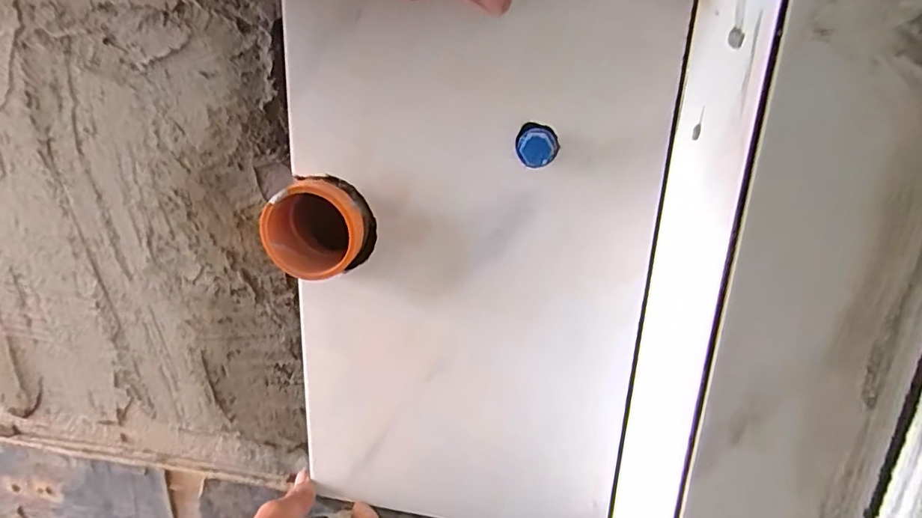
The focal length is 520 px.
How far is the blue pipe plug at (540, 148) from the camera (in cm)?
33.0
